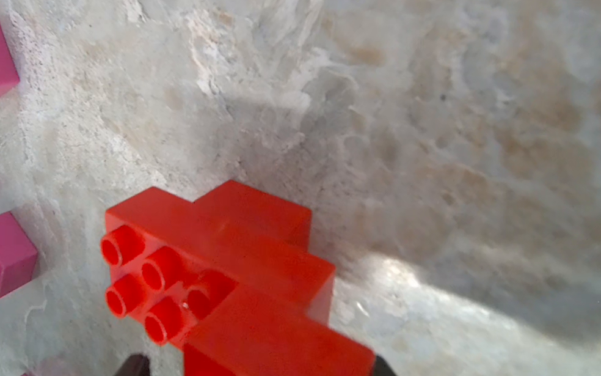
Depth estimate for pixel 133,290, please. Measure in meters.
0.114m
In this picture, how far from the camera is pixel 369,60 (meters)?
0.102m
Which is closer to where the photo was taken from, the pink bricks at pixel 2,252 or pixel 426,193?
pixel 426,193
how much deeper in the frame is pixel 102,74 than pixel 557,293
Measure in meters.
0.051m
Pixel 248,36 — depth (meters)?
0.116m
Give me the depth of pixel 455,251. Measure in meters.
0.109m
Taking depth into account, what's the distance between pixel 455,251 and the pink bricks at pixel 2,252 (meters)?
0.229m
